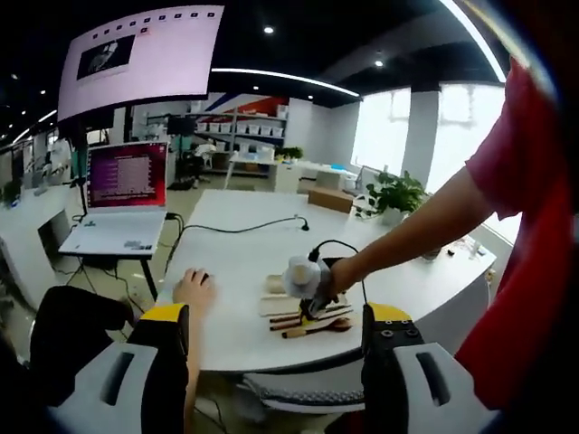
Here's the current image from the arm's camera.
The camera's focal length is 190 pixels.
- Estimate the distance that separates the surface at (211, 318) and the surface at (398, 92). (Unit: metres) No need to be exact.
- Around 4.34 m
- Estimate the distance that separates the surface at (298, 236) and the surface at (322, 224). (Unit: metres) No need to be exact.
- Around 0.21 m
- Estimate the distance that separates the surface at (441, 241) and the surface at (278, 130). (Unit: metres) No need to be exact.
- Around 5.53 m
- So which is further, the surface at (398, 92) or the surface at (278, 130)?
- The surface at (278, 130)
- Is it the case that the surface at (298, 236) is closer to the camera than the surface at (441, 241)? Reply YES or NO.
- NO
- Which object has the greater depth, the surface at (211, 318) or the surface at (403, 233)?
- The surface at (211, 318)
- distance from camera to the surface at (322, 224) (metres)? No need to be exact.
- Around 0.96 m
